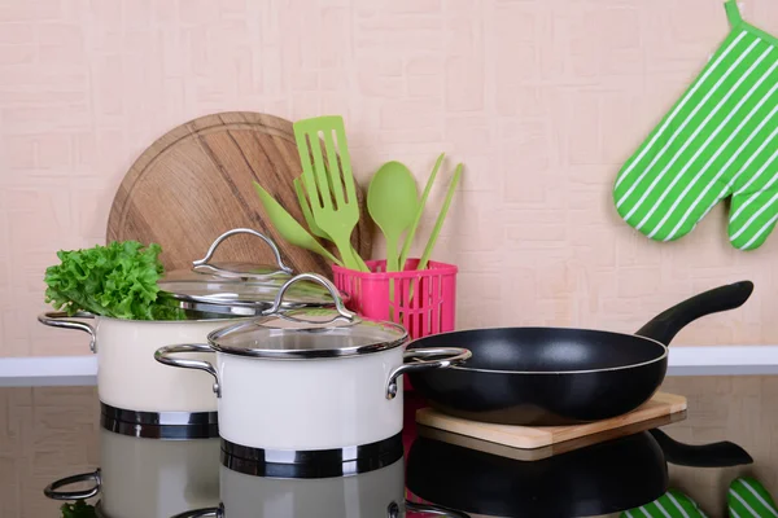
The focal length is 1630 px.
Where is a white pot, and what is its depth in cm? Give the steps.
Location: (309, 380)
Opposite edges: (161, 361), (470, 354)
Size in pixels = sqrt((470 - 161)^2 + (361 - 354)^2) = 309 px
Real size ≈ 27.5 cm
Distance from the camera = focal length * real size / size in pixels = 1630 * 27.5 / 309 = 145.1 cm
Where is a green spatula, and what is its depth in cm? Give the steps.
Location: (330, 180)
Opposite edges: (315, 118), (350, 268)
Size in pixels = sqrt((350 - 315)^2 + (268 - 118)^2) = 154 px
Real size ≈ 17.3 cm
Distance from the camera = focal length * real size / size in pixels = 1630 * 17.3 / 154 = 183.1 cm
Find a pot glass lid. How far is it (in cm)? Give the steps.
Location: (307, 330)
Opposite edges: (209, 336), (403, 330)
Size in pixels = sqrt((403 - 209)^2 + (336 - 330)^2) = 194 px
Real size ≈ 17.5 cm
Distance from the camera = focal length * real size / size in pixels = 1630 * 17.5 / 194 = 147.0 cm
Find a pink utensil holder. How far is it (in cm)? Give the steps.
Location: (409, 298)
Opposite edges: (335, 282), (455, 304)
Size in pixels = sqrt((455 - 335)^2 + (304 - 282)^2) = 122 px
Real size ≈ 13.3 cm
Distance from the camera = focal length * real size / size in pixels = 1630 * 13.3 / 122 = 177.7 cm
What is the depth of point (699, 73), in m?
1.904
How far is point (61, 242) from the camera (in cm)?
191.1
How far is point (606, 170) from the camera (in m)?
1.917
